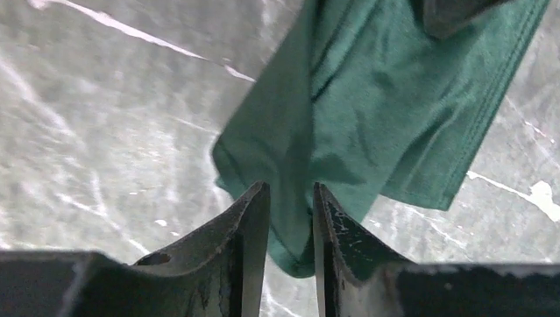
The distance between the lens and the spot at pixel (x=167, y=109) is 0.207 m.
The spot at pixel (x=443, y=165) is at a depth of 0.201 m.
Between the spot at pixel (x=404, y=100) and the spot at pixel (x=547, y=242), the lens is nearest to the spot at pixel (x=404, y=100).
The distance between the lens and the spot at pixel (x=67, y=189) is 0.230 m.
Along the camera's viewing axis, the spot at pixel (x=141, y=18) is 0.192 m out.
The spot at pixel (x=436, y=129) appears at a camera distance of 0.194 m.
